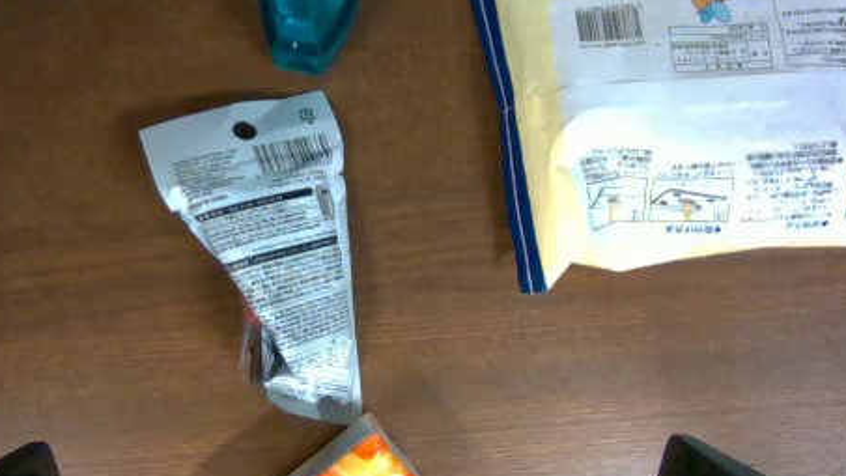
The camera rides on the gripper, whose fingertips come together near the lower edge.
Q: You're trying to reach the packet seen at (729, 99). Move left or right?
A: right
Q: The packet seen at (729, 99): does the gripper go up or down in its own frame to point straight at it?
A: up
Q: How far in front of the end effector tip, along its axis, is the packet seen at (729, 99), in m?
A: 0.173m
